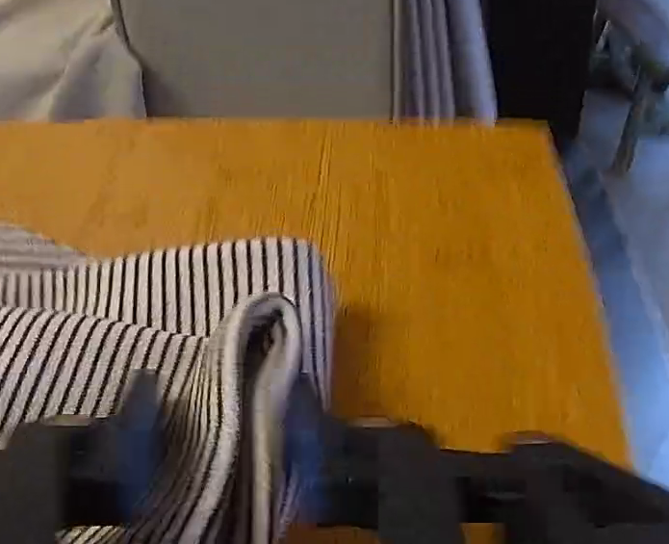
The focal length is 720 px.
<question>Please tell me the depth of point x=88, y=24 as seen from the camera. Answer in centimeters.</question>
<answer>Somewhere near 57 cm.</answer>
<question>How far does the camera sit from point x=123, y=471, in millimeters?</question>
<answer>Around 92 mm.</answer>
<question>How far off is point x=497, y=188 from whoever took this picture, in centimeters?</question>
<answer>26 cm from the camera.</answer>
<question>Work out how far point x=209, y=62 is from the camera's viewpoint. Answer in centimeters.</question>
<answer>The camera is 56 cm from point x=209, y=62.</answer>
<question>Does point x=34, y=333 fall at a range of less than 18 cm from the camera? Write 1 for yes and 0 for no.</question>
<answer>1</answer>
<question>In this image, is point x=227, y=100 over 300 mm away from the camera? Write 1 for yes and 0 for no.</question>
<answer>1</answer>
